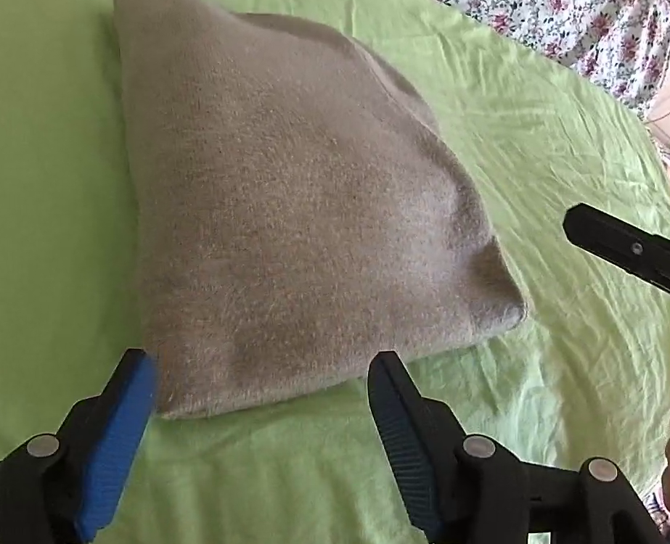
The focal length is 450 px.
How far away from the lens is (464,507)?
69 millimetres

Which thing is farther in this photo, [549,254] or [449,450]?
[549,254]

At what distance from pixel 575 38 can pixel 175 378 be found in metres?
0.935

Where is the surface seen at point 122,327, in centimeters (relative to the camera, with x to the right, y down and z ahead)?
(-9.6, 2.7, 18.9)

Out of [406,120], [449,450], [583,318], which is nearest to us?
[449,450]

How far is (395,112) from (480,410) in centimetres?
20.1

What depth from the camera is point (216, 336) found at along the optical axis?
6.56 inches

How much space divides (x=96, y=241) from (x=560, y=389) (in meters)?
0.340

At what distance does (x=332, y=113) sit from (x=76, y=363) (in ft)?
0.611

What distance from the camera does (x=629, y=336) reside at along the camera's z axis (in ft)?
1.248

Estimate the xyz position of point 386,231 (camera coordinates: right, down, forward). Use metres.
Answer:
(0.027, -0.021, 0.233)

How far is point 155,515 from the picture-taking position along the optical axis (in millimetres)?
155

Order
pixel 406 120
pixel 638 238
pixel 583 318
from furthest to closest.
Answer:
pixel 583 318 > pixel 406 120 > pixel 638 238

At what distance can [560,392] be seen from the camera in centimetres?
31.7

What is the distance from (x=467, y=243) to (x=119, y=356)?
0.209 m

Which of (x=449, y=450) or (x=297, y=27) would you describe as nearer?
(x=449, y=450)

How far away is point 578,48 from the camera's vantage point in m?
0.739

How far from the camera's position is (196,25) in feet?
0.738

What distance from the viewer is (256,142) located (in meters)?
0.199

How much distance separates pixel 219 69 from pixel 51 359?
0.164m

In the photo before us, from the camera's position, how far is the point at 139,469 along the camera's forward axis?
162mm

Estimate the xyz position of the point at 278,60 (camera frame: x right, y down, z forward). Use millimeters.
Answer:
(-31, -126, 247)

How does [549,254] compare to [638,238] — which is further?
[549,254]
